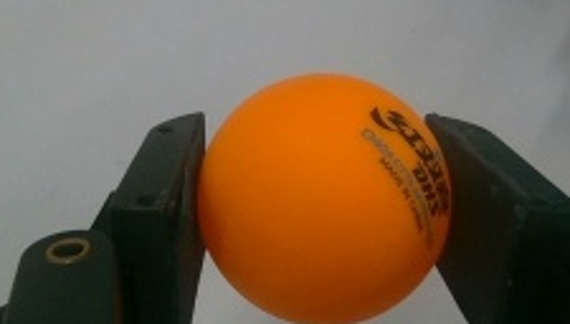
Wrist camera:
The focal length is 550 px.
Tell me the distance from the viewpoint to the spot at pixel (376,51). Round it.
24 cm
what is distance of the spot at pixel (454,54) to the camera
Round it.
25 cm
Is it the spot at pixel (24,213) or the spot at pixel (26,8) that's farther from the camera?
the spot at pixel (26,8)
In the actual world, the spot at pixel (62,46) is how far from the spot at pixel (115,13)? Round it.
3 cm
